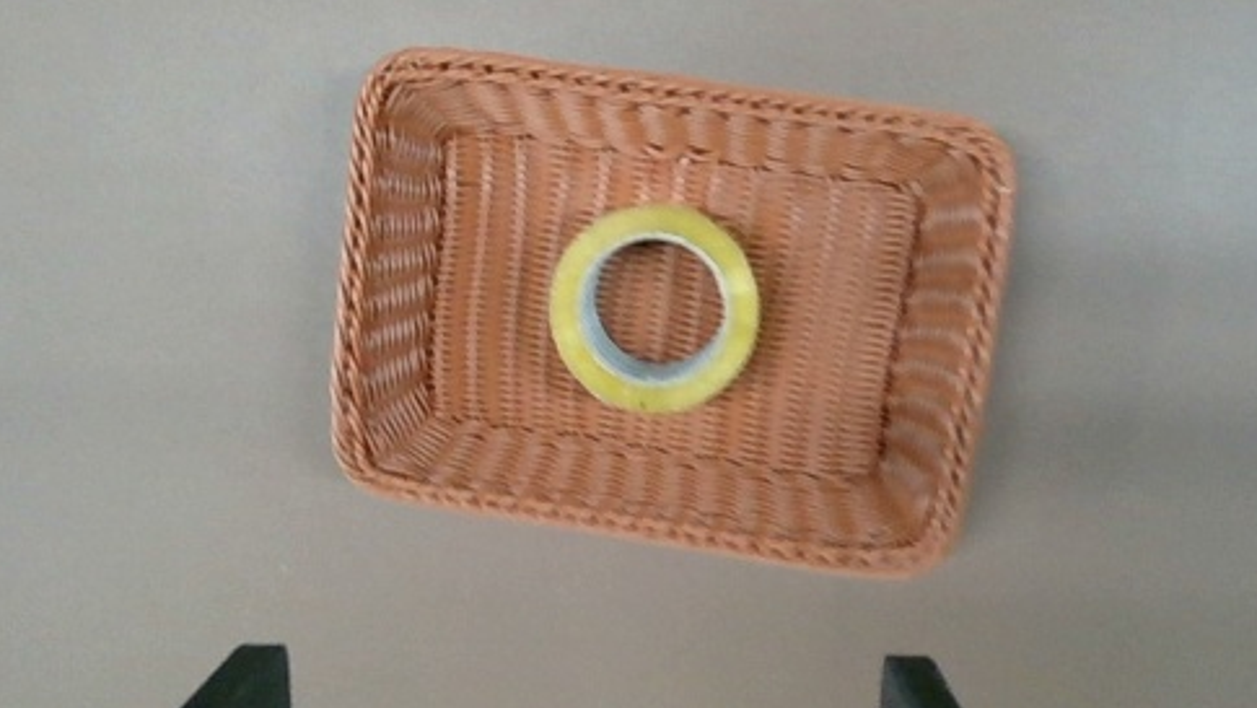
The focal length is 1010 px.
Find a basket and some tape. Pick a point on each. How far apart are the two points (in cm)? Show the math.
Basket: at (869, 213), depth ≈ 56.9 cm
Tape: at (618, 377), depth ≈ 54.6 cm
Offset in the image plane ≈ 16.8 cm
Depth offset = 56.9 − 54.6 = 2.3 cm
Straight-line distance = √(offset in the image plane² + depth offset²) = √(16.8² + 2.3²) = 17.0 cm
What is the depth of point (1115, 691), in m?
0.602
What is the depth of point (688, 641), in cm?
62.1
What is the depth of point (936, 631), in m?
0.606
